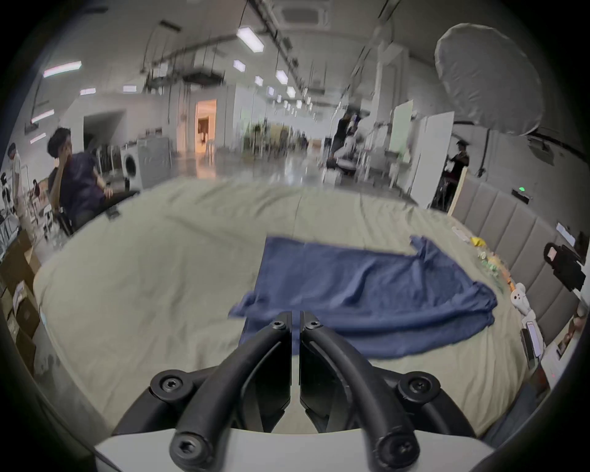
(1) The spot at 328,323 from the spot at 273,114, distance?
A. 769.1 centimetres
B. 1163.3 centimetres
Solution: A
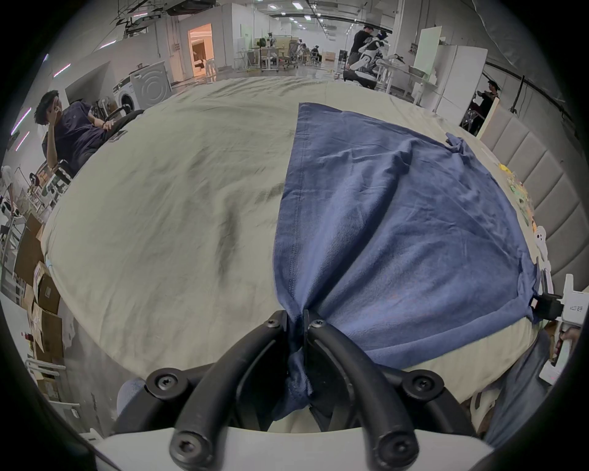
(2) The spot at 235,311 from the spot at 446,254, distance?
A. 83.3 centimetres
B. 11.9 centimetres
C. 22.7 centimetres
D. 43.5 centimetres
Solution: C
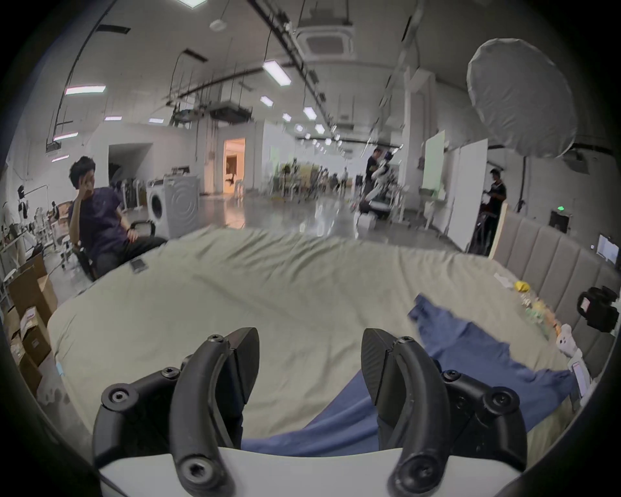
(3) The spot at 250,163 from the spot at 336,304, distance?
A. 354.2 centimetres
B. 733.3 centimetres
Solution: B
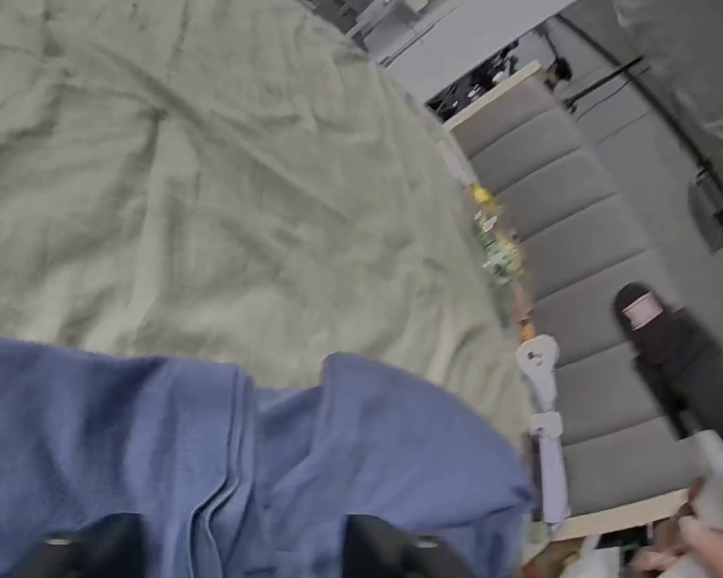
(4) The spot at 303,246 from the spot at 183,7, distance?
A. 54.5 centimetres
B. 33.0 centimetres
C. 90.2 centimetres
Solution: B
